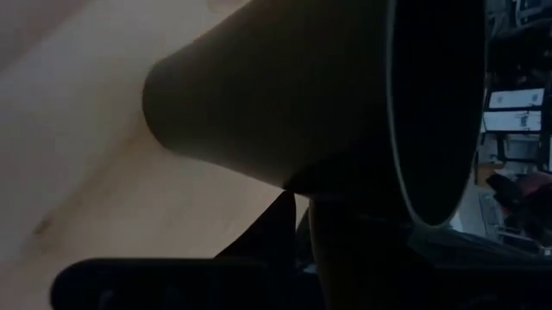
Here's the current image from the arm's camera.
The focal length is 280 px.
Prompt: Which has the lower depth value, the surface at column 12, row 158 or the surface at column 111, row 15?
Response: the surface at column 12, row 158

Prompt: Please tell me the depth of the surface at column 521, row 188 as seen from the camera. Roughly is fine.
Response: 46 cm

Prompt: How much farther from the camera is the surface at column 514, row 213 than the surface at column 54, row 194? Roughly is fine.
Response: 34 cm

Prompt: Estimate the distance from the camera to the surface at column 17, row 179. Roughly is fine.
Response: 11 cm

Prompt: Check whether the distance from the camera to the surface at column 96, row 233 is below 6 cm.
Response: nope

